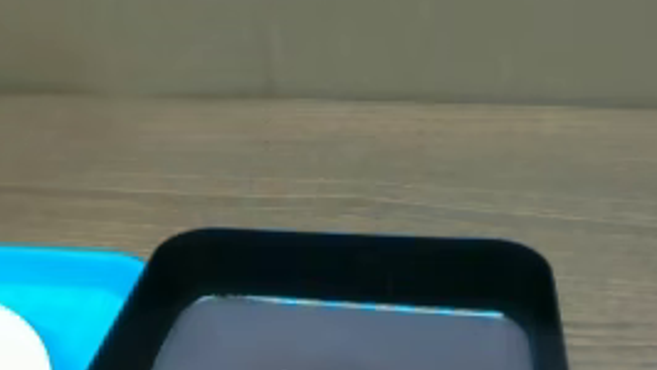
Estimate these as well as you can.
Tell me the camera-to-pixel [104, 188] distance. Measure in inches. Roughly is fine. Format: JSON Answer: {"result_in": 21}
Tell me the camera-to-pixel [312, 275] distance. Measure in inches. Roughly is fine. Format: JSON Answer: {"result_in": 16}
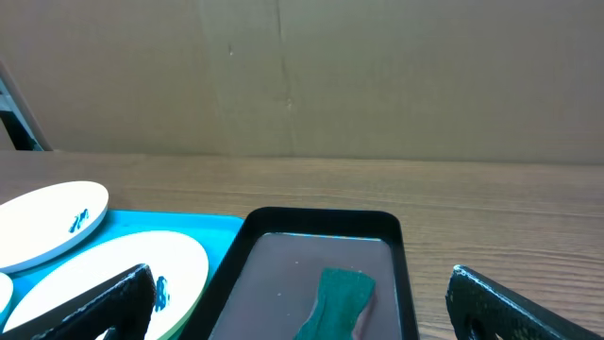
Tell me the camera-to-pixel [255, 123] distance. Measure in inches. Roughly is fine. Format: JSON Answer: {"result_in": 25}
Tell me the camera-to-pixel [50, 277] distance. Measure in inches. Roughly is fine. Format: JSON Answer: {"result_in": 13}
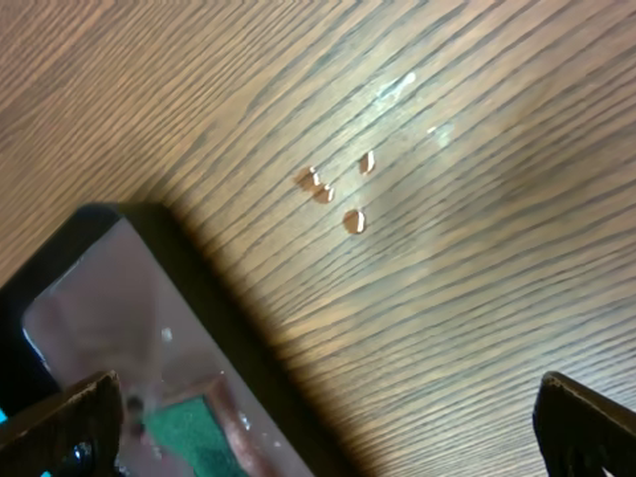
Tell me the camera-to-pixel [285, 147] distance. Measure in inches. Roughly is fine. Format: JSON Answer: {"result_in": 9}
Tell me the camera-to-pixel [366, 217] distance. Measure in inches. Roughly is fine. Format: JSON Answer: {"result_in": 9}
